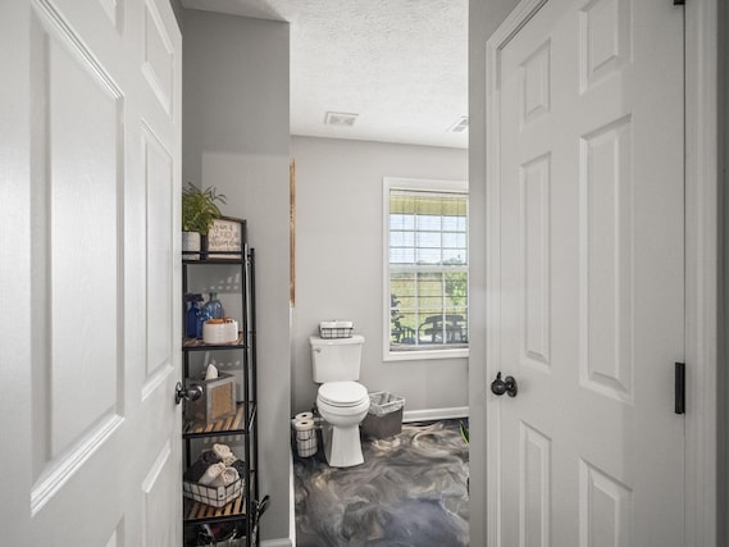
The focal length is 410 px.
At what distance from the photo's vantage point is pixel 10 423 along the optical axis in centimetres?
44

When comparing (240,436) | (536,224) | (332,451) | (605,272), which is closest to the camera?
(605,272)

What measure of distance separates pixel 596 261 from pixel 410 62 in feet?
6.25

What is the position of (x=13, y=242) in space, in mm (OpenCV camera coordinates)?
(-385, -34, 450)

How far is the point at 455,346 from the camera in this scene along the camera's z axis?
3818mm

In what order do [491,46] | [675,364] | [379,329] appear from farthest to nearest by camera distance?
[379,329] > [491,46] > [675,364]

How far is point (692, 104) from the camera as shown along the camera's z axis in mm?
715

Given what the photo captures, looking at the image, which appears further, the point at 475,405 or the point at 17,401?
the point at 475,405

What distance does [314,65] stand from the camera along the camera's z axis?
2418mm

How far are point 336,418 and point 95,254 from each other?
223cm

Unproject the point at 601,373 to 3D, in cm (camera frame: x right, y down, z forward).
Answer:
(55, 23, 93)

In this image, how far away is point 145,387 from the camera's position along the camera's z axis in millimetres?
954

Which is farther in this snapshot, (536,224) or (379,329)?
(379,329)

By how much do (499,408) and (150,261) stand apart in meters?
1.15

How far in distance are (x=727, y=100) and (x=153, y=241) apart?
1.20m

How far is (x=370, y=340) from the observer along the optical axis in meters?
3.57

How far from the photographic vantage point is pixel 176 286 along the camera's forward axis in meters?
1.25

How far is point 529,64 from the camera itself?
1.22 metres

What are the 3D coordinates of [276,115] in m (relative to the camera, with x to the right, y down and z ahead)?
(-0.44, -0.79, 2.03)

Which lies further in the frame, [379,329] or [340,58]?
[379,329]

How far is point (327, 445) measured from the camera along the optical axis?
116 inches

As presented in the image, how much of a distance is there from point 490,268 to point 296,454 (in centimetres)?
226

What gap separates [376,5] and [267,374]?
1.84m
